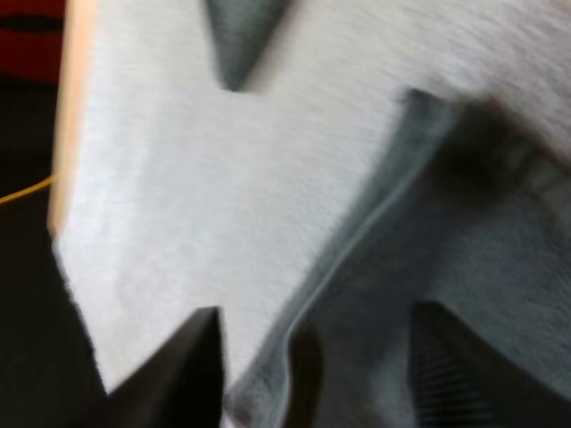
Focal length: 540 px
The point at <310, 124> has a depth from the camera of 0.186 m.
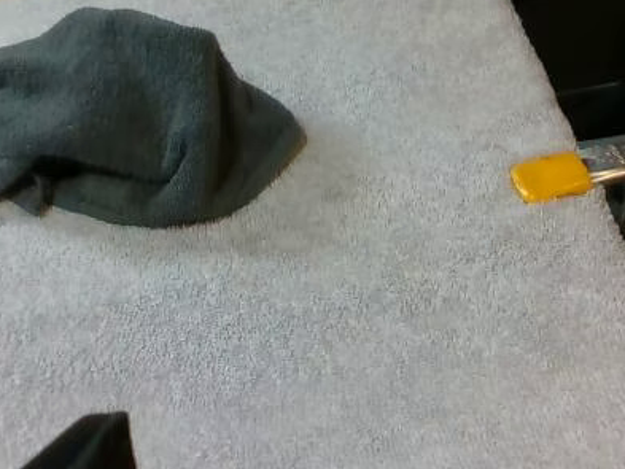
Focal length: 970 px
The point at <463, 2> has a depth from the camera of 0.546 m.
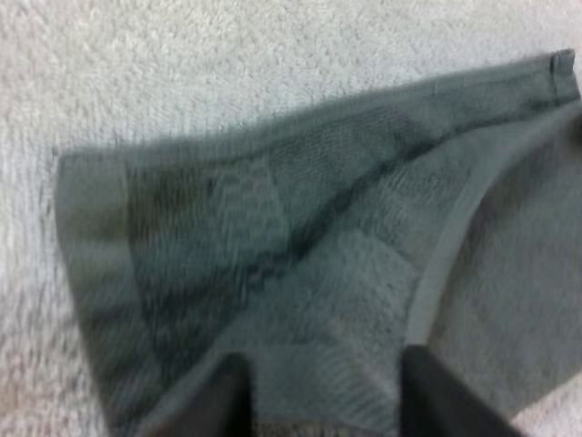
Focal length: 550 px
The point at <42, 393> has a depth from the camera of 0.125 m.
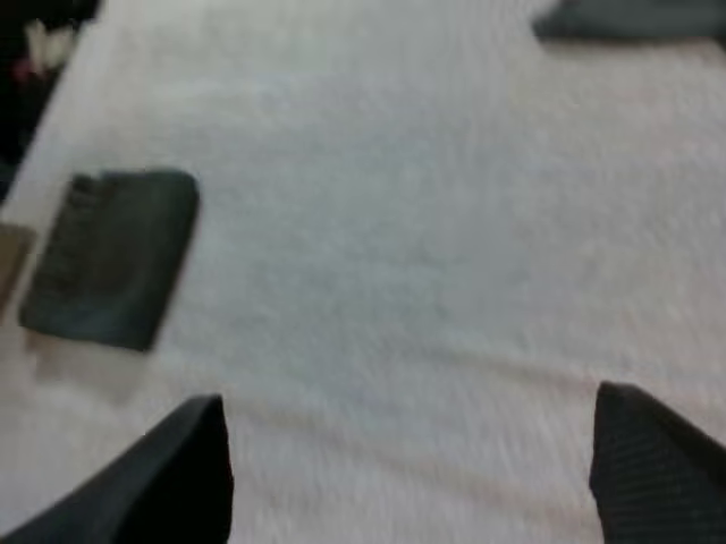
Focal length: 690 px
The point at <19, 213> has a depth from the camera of 0.616 m.
